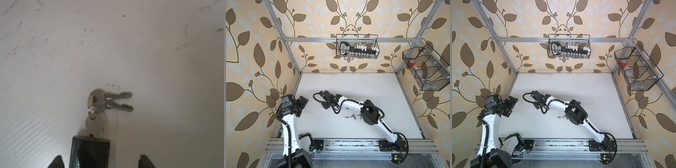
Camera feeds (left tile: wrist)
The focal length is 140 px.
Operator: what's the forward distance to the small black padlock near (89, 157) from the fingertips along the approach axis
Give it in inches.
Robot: 0.6 inches
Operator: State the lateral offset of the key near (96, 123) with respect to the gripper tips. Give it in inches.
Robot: 0.1 inches left
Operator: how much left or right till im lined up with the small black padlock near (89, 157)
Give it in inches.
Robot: 0.3 inches left
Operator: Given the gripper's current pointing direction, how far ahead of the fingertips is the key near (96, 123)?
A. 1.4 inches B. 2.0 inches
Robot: A.
